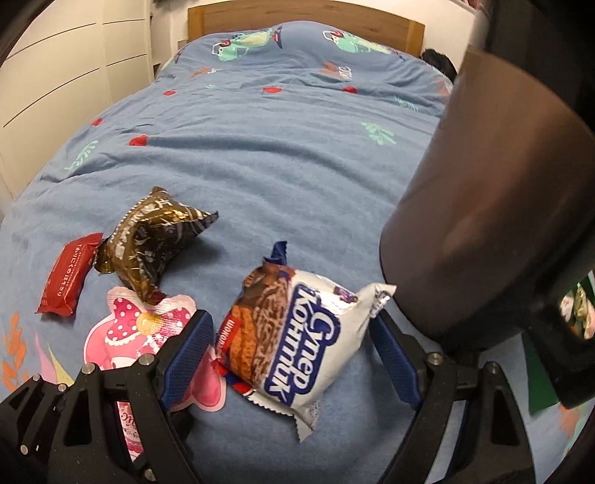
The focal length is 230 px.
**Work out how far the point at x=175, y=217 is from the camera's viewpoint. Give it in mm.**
118 mm

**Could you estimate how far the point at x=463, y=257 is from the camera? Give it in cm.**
9 cm

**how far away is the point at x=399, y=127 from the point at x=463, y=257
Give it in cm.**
34 cm

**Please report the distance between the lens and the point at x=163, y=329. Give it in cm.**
11 cm

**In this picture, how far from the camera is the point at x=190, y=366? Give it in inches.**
3 in

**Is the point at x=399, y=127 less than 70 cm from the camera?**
yes

